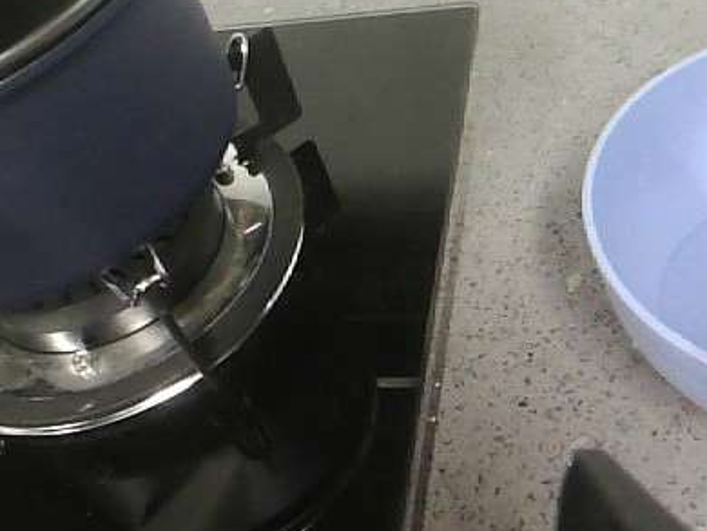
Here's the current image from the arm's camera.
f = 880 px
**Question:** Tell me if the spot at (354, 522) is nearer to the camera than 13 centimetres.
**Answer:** No

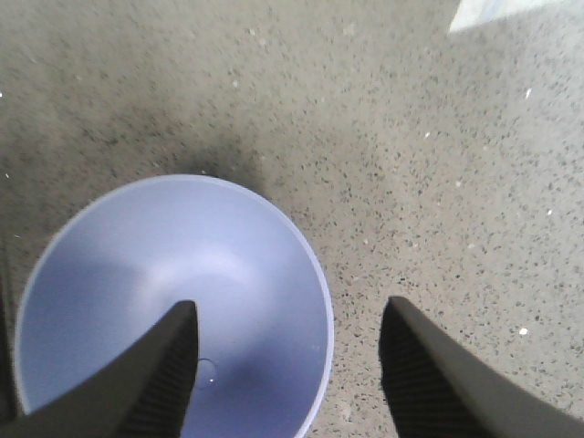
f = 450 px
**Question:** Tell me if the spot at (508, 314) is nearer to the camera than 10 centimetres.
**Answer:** No

